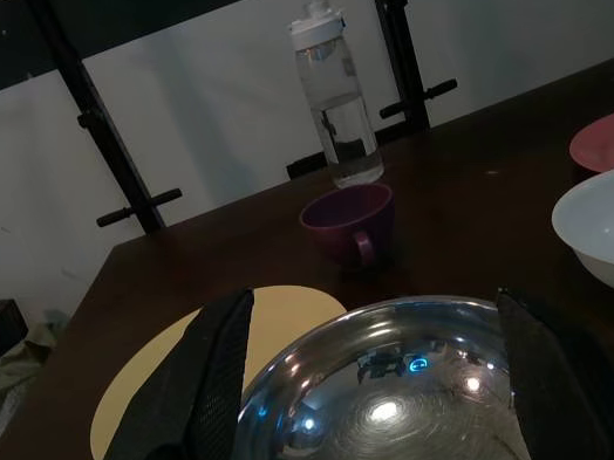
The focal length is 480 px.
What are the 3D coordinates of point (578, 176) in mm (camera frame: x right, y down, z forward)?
(271, -54, 468)

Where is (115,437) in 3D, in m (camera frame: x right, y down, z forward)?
(-0.027, 0.029, 0.066)

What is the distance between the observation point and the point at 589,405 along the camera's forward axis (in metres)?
0.067

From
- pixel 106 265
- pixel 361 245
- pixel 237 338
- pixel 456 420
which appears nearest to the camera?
pixel 237 338

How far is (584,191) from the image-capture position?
0.347 meters

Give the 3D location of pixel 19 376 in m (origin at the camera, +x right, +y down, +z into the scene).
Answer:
(-0.614, 0.313, 1.016)

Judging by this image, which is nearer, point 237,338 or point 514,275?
point 237,338

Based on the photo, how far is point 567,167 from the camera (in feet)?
1.605

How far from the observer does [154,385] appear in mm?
73

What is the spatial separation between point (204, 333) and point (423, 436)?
0.180 metres

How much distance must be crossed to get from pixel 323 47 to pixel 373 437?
1.497 feet

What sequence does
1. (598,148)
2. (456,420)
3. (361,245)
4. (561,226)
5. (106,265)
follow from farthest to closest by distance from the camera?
(106,265) > (598,148) > (361,245) > (561,226) > (456,420)

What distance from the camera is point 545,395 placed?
0.081 meters

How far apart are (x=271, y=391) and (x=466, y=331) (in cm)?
10.4

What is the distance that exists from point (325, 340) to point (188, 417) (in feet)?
0.642

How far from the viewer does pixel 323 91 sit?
1.904ft

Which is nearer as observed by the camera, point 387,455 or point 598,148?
point 387,455

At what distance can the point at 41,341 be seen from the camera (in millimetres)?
1011

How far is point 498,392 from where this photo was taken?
220 millimetres

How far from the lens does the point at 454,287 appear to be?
0.379 meters

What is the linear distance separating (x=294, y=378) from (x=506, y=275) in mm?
208

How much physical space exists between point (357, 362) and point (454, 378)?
0.166 ft

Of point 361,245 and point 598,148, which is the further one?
point 598,148
